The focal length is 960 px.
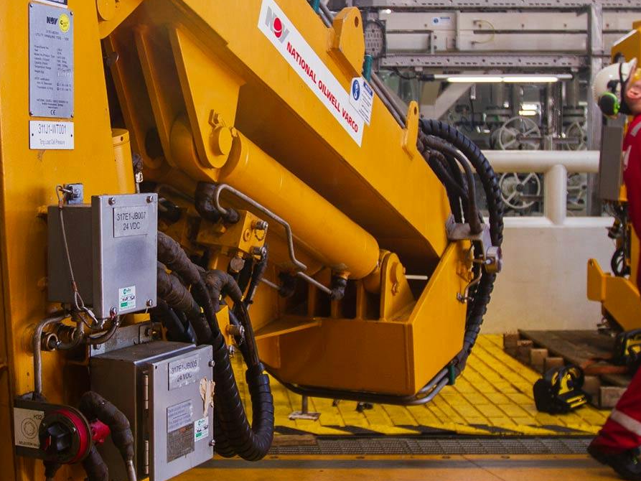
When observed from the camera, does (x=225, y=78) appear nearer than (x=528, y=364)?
Yes

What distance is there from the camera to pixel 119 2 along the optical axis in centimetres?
231

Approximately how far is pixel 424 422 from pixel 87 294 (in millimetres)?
3302

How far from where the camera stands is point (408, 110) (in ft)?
12.8

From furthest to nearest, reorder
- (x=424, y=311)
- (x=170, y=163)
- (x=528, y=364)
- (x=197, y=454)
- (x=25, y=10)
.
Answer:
(x=528, y=364) → (x=424, y=311) → (x=170, y=163) → (x=197, y=454) → (x=25, y=10)

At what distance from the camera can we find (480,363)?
659cm

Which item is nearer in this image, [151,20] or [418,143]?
[151,20]

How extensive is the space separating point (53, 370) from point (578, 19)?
11.2m

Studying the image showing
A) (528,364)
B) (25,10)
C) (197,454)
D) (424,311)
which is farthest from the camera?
(528,364)

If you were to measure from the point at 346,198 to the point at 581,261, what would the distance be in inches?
167

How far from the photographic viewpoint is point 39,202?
202 centimetres

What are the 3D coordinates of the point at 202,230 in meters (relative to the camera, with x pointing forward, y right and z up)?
(2.99, -0.37, 0.03)

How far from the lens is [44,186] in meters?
2.04

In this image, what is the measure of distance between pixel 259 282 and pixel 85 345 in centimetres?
144

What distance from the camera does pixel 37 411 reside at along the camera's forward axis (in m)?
1.98

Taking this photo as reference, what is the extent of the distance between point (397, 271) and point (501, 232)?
620mm

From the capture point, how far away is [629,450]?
4387mm

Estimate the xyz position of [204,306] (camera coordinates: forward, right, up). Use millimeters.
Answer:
(2492, -303, -171)

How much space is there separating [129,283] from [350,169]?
4.76 feet

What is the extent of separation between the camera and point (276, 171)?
313 cm

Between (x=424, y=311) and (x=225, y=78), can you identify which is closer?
(x=225, y=78)

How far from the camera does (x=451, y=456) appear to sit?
4505 mm

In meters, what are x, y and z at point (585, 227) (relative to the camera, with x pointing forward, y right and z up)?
(7.49, 1.96, 0.11)
